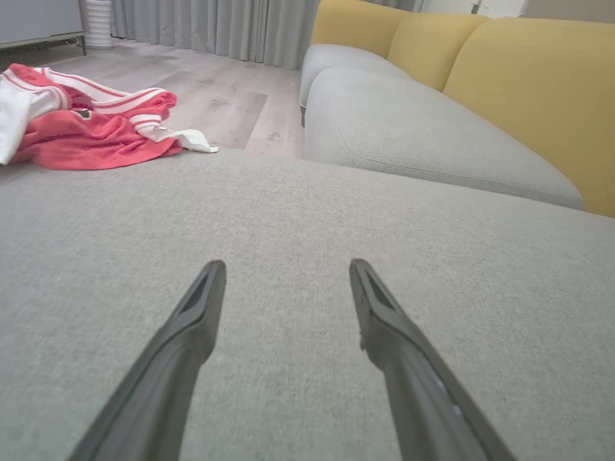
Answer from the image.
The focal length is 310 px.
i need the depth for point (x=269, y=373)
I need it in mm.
Roughly 169 mm from the viewpoint.
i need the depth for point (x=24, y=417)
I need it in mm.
Roughly 129 mm from the viewpoint.
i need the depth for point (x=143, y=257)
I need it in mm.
Roughly 217 mm from the viewpoint.
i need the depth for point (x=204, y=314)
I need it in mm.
Roughly 78 mm from the viewpoint.
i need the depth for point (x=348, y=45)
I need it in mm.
Roughly 2573 mm from the viewpoint.
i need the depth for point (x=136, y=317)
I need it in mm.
Roughly 178 mm from the viewpoint.
